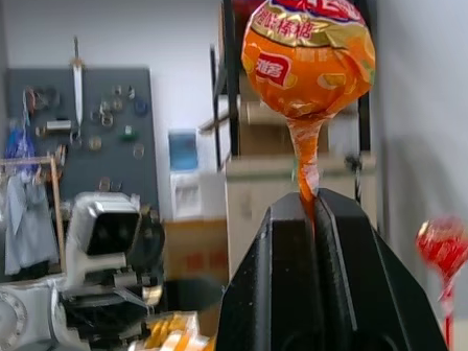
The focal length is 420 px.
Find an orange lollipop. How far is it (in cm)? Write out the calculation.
Location: (308, 49)
Endpoints: (274, 110), (374, 65)
Apparent size = sqrt((374 - 274)^2 + (110 - 65)^2) = 110 px
Real size ≈ 2.6 cm
Depth = focal length * real size / apparent size = 420 * 2.6 / 110 = 9.9 cm
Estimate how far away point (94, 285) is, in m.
0.314
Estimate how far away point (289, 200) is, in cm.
9.5
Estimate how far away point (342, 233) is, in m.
0.074
